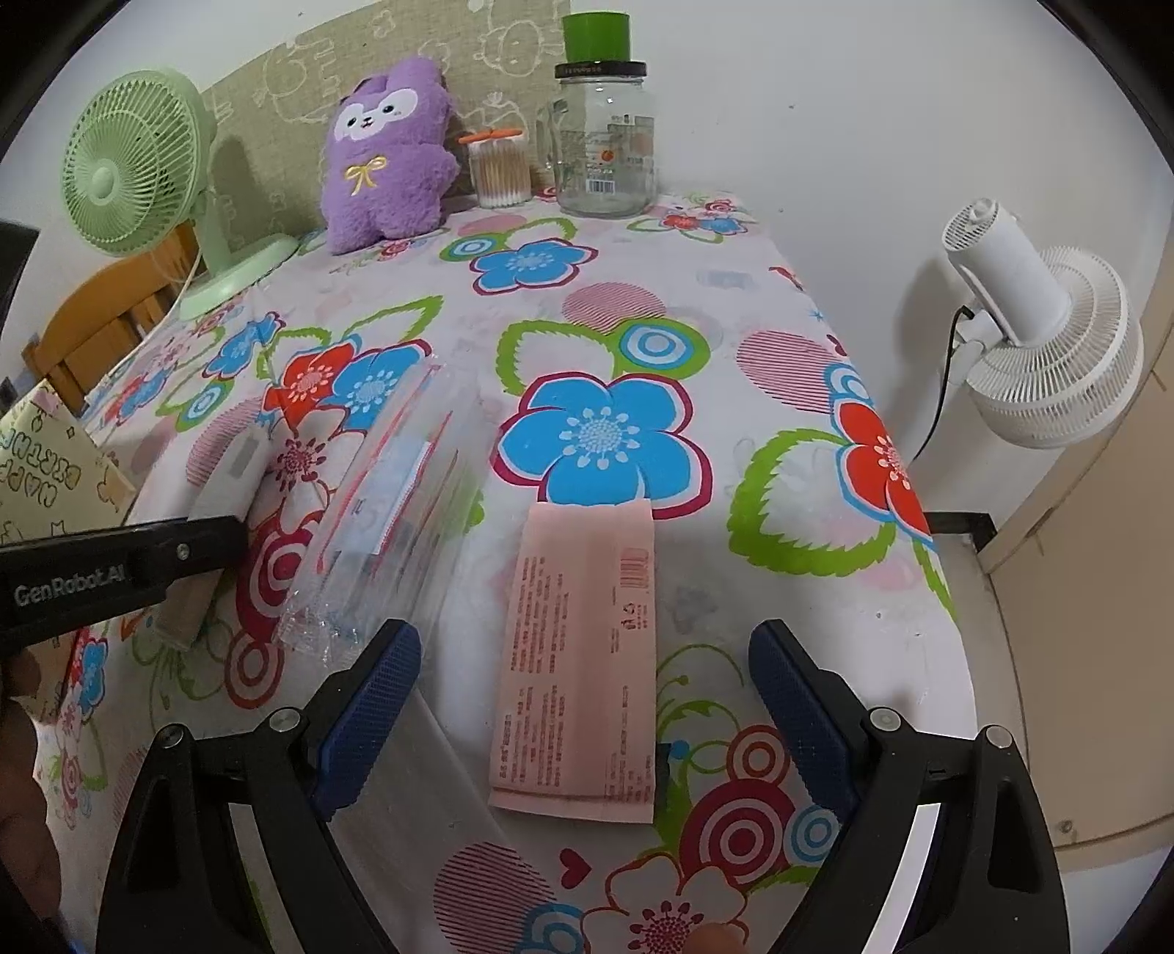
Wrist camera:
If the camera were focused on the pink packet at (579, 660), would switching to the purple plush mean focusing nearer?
No.

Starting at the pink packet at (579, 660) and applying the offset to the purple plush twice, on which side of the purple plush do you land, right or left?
Left.

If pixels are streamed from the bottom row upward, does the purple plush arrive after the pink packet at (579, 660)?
Yes.

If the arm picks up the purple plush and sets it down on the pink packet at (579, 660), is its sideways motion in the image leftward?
No.

